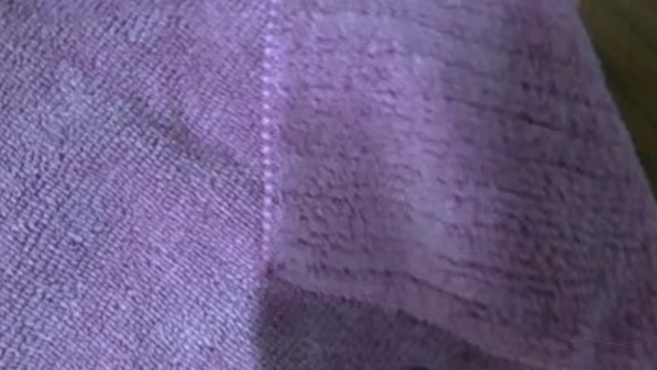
1. Give me the depth of the surface at <291, 326>. Answer in a sentence.
The surface at <291, 326> sits about 14.1 cm away.
2. Give me the depth of the surface at <276, 152>. Answer in a sentence.
The surface at <276, 152> sits about 14.1 cm away.
3. Give me the depth of the surface at <55, 118>. Answer in a sentence.
The surface at <55, 118> sits about 13.3 cm away.
4. Give me the depth of the surface at <468, 81>. Answer in a sentence.
The surface at <468, 81> sits about 14.1 cm away.
5. Give me the depth of the surface at <437, 350>. Answer in a sentence.
The surface at <437, 350> sits about 14.7 cm away.
6. Give me the depth of the surface at <189, 71>. Answer in a sentence.
The surface at <189, 71> sits about 14.0 cm away.
